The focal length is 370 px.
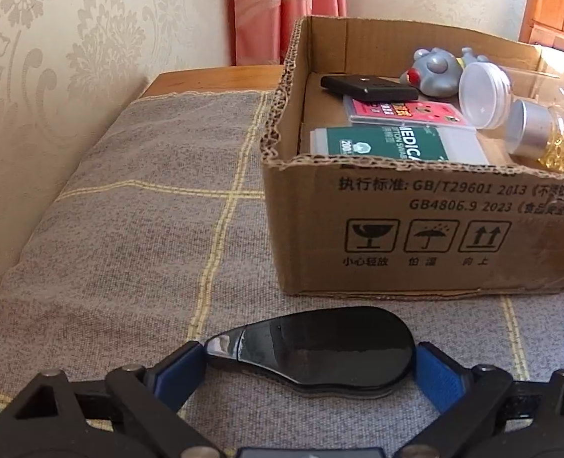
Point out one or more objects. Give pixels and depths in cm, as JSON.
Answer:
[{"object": "black case", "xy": [365, 85], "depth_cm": 25.3}, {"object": "green packet", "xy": [394, 145], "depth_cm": 16.1}, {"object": "cardboard box", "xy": [464, 233], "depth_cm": 13.6}, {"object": "pink packet", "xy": [394, 110], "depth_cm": 24.1}]

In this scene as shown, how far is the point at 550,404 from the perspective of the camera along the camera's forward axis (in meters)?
0.07

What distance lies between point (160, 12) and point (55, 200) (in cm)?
30.4

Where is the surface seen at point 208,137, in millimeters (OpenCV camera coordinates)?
(-56, -69, 272)

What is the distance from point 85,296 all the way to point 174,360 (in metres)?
0.09

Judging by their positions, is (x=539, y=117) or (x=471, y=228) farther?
(x=539, y=117)

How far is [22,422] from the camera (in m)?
0.06

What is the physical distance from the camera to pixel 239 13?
0.70m

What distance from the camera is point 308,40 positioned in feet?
1.00

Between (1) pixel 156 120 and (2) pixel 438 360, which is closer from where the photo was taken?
(2) pixel 438 360

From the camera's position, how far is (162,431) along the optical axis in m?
0.07

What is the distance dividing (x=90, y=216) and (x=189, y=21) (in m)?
0.44

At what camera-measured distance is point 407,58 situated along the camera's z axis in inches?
12.31

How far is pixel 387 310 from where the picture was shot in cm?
16.7

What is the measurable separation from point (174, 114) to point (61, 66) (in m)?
0.11

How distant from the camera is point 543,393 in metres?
0.07

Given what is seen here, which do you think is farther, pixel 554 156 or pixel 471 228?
pixel 554 156

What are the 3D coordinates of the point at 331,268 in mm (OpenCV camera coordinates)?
(21, 16, 155)
